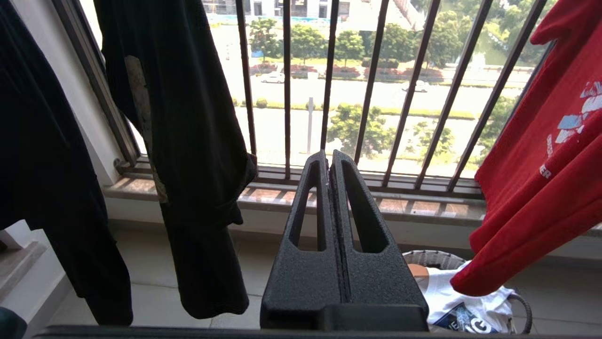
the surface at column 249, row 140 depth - 44.4 inches
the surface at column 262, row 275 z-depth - 49.0 inches
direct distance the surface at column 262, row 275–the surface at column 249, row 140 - 21.8 inches
